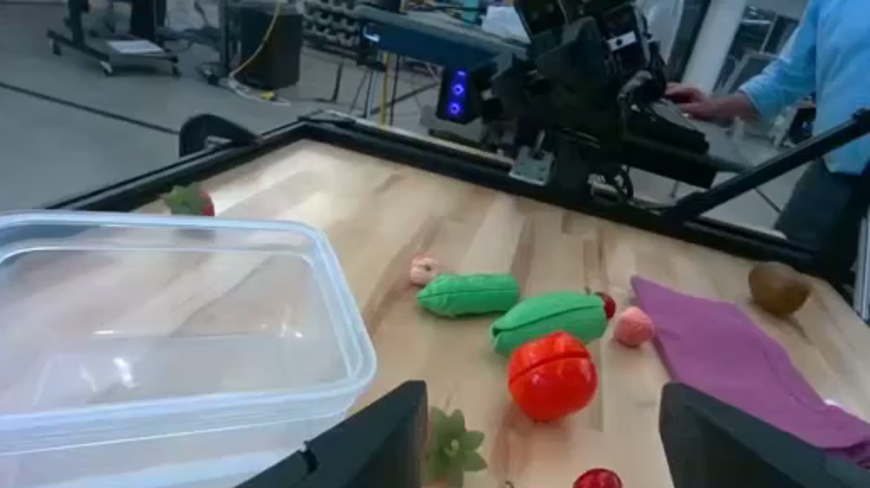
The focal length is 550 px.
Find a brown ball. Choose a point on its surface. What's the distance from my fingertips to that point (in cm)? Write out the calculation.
Where the fingertips would meet: pixel (547, 405), depth ≈ 11.0 cm
Brown ball: pixel (779, 284), depth ≈ 49.8 cm
Ahead = object depth - fingertip depth = 49.8 - 11.0 = 38.8 cm
Right of the fingertips ≈ 24.9 cm
Down from the fingertips ≈ -4.2 cm
Total distance = sqrt(ahead^2 + right^2 + down^2) = sqrt(38.8^2 + 24.9^2 + (-4.2)^2) = 46.3 cm
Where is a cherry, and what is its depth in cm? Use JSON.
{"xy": [598, 483], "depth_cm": 26.2}
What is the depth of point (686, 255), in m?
0.587
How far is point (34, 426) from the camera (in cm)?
18.0
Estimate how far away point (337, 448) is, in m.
0.075
